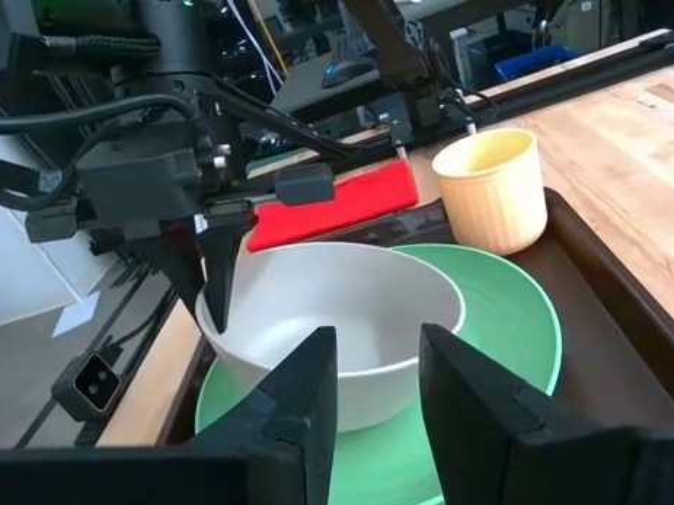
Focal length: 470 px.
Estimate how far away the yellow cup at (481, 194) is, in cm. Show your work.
Real size ≈ 8.3 cm
Edge pixels: (442, 201), (543, 185)
Size in the image = sqrt((543 - 442)^2 + (201 - 185)^2) = 102 px
Distance = focal length * real size / size in the image = 470 * 8.3 / 102 = 38.2 cm
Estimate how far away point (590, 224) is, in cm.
41.4
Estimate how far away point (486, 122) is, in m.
0.705
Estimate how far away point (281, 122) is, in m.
0.737
